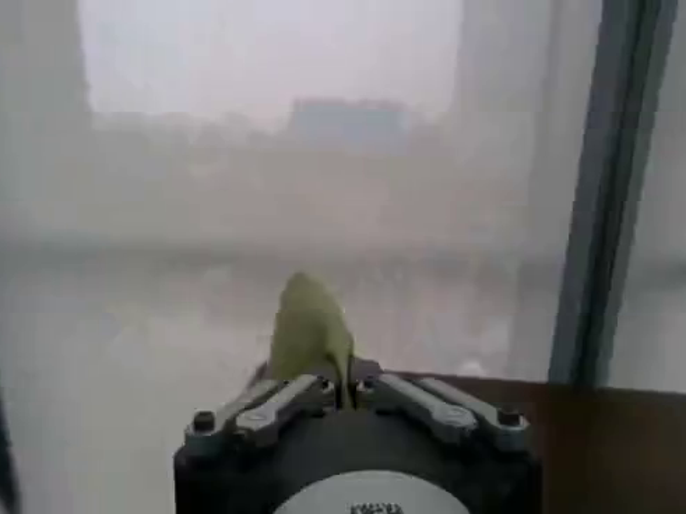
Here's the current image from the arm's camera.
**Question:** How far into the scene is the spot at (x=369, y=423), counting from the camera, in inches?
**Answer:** 5.4 inches.

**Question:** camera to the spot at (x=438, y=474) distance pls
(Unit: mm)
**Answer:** 116 millimetres.

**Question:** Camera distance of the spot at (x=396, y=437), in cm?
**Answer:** 12.9 centimetres.

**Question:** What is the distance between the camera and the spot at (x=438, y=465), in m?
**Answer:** 0.120 metres.

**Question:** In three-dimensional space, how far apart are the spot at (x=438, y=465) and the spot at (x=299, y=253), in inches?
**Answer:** 14.8 inches.

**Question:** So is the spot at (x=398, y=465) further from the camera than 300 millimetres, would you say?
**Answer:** No.

